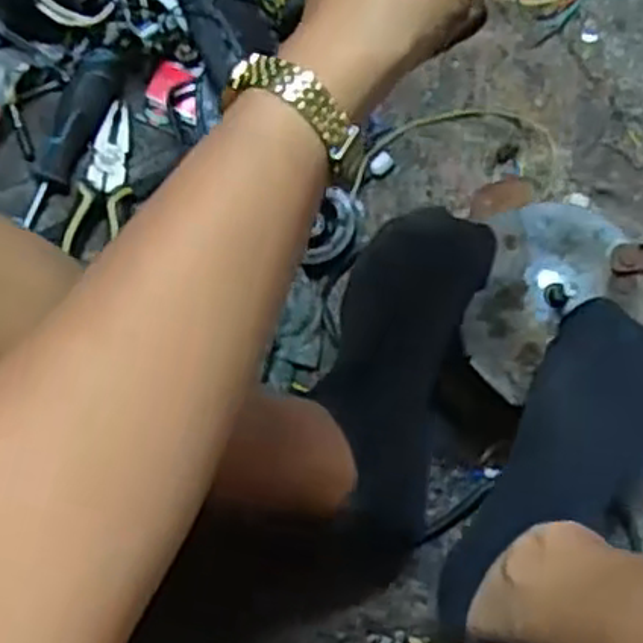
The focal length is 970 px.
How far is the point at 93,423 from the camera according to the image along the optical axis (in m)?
0.277

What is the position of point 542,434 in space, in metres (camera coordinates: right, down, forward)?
(0.136, 0.069, 0.601)

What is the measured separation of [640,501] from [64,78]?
54.5 centimetres

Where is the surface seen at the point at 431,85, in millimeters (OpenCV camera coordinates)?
(89, -191, 774)

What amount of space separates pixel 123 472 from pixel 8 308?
0.098 m

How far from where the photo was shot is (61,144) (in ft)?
2.469

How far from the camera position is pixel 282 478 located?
0.531 m

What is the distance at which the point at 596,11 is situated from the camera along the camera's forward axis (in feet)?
2.555

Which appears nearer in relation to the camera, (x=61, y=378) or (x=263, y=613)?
(x=61, y=378)

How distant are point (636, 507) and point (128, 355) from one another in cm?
52.2

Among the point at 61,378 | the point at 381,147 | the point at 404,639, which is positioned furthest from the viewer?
the point at 381,147

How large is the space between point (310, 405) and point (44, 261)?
20.7cm

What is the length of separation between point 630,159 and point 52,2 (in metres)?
0.459

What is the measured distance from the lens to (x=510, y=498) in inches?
23.81

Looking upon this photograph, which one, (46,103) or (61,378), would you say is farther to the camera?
(46,103)

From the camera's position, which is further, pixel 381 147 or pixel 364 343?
pixel 381 147

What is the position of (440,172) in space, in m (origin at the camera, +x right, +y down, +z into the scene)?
(0.094, -0.118, 0.763)

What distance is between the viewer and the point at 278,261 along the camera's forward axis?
1.039 ft

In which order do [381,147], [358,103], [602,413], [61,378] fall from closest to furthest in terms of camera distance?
[61,378] < [358,103] < [602,413] < [381,147]

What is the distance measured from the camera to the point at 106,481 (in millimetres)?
274

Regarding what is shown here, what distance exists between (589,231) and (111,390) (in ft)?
1.438

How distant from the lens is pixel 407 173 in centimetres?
76.3

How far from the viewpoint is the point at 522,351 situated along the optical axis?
637 mm
